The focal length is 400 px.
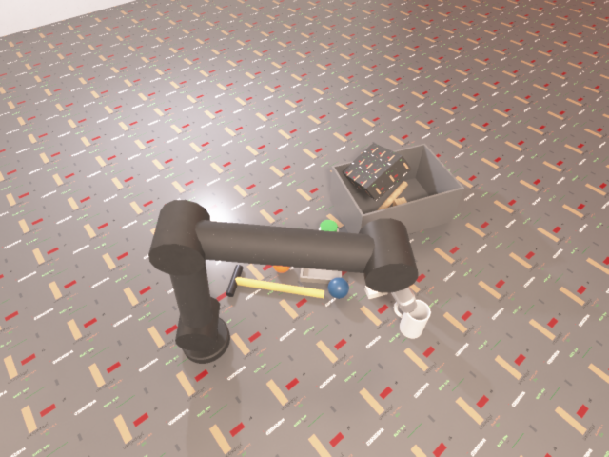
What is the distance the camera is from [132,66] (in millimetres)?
2270

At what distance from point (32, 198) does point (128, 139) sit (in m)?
0.47

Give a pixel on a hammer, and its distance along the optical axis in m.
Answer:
(267, 286), 1.283 m

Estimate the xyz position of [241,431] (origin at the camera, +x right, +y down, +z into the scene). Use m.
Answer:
(-0.162, 0.520, 1.026)

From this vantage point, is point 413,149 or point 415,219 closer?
point 415,219

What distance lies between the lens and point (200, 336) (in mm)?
1037

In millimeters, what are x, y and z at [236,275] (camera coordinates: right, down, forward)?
(-222, 154, 1307)

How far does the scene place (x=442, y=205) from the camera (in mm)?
1388

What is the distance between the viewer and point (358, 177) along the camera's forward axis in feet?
4.43

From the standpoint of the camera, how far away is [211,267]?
1.36m

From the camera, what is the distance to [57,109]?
1.99 m

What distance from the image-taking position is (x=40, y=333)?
1.21m

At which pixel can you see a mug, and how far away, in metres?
(411, 325), 1.134 metres

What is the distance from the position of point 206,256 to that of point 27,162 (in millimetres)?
1408

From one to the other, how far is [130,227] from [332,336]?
84.7 cm

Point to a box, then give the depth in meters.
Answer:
[376,170], 1.305 meters

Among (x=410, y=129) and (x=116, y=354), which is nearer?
(x=116, y=354)

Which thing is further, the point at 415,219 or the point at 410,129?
the point at 410,129

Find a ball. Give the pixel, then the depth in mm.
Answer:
[338,288], 1232 mm

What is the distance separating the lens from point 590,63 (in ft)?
7.37

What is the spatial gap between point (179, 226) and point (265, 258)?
177 millimetres
